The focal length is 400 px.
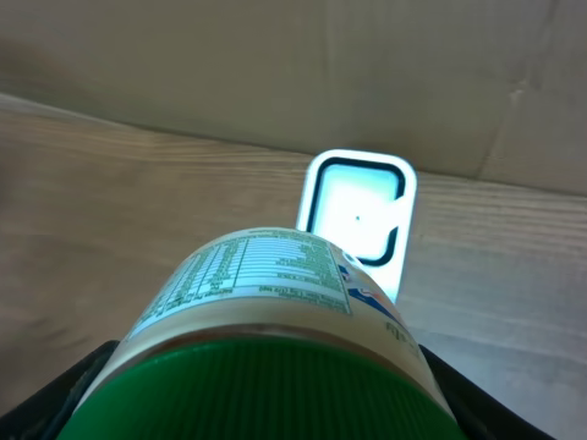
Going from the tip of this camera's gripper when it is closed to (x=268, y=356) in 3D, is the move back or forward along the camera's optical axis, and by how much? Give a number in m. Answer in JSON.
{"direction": "back", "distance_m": 0.034}

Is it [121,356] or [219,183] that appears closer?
[121,356]

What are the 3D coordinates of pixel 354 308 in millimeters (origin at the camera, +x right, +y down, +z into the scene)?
(12, 17, 78)

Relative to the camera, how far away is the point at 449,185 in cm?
41.0

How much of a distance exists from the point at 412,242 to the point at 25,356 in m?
0.413

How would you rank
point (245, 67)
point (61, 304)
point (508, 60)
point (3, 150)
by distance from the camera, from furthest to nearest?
point (3, 150)
point (61, 304)
point (245, 67)
point (508, 60)

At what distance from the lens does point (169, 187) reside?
1.527 ft

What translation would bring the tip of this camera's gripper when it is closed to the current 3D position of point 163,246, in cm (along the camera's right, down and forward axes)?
(-13.8, -0.5, 33.5)

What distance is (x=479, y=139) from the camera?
0.364m

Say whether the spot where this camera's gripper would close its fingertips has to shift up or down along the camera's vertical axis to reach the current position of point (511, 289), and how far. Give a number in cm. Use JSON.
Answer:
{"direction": "down", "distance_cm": 2.5}

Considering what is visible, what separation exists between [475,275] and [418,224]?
0.068 m

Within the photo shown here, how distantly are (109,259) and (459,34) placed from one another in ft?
1.298

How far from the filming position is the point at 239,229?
42.5 centimetres

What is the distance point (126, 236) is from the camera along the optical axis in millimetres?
444

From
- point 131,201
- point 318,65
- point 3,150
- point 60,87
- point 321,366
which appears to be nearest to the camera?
point 321,366

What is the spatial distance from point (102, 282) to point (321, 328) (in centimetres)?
41.6

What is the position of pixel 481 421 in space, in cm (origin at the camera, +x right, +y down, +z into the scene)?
(2.9, 3.1, 6.2)

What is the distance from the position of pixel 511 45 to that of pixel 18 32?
19.46 inches

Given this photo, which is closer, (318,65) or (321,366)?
(321,366)

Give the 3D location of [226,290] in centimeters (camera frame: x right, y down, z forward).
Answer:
(-1.3, 1.4, 7.7)

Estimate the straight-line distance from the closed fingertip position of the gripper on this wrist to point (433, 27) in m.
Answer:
0.273

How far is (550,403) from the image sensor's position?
313mm

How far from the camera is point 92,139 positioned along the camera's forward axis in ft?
1.718

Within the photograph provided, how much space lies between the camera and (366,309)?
8.0cm

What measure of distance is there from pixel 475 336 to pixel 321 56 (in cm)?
26.9

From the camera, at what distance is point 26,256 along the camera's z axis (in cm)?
45.4

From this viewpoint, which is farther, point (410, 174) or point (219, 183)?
point (219, 183)
